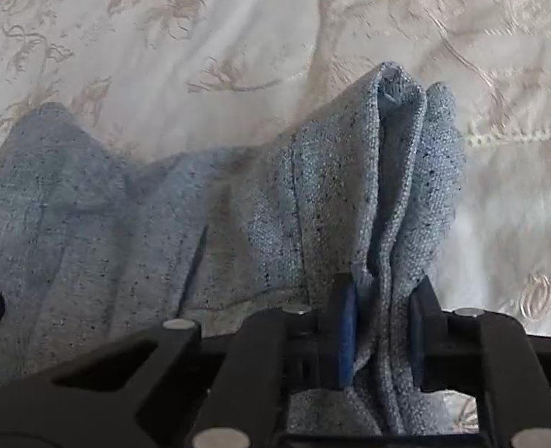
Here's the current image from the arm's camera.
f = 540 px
point (52,265) camera depth (inches): 11
point (477,12) depth (inches): 11
sensor-to-point (157,341) distance (inches): 3
distance from camera to point (520,278) (inches): 8
range delta point (159,113) minus point (518,153) (inches): 5
dist point (258,82) to point (157,341) (inches): 10
point-to-point distance point (477,12)–point (52,265) (inches): 11
point (258,82) camera depth (inches): 13
